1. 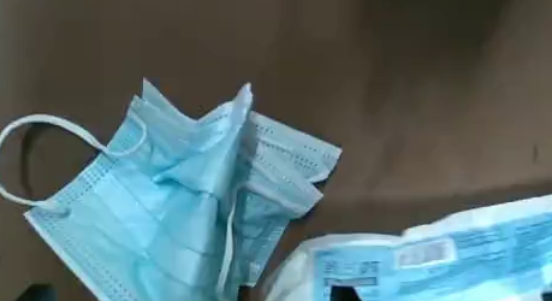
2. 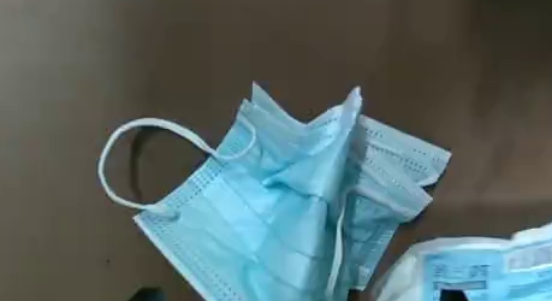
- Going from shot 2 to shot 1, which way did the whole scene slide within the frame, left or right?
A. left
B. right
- A. left
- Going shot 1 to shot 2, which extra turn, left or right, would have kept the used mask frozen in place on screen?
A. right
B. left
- A. right
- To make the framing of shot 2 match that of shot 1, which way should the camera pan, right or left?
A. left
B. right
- B. right
